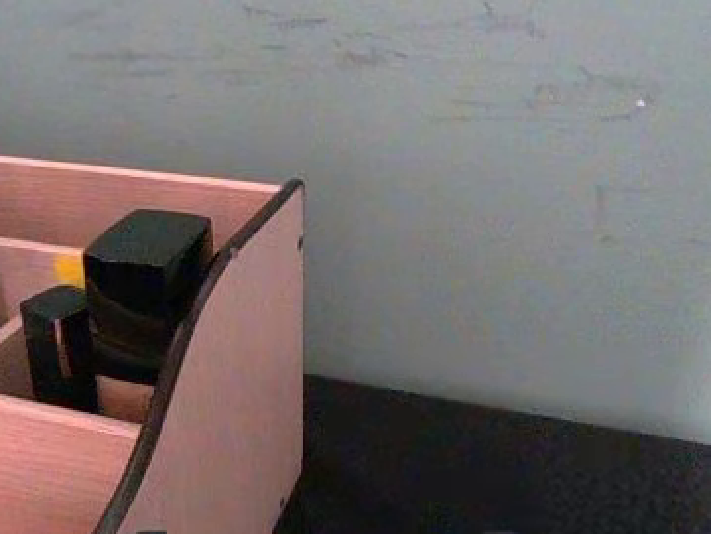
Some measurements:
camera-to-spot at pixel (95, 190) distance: 308 millimetres
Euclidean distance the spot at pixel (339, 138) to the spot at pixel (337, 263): 66 millimetres
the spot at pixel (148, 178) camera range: 300 millimetres
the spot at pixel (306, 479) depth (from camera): 348 millimetres
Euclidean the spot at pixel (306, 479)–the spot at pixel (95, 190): 158 millimetres
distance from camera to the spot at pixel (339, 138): 379 millimetres
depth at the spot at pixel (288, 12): 360 millimetres
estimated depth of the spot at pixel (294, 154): 388 millimetres
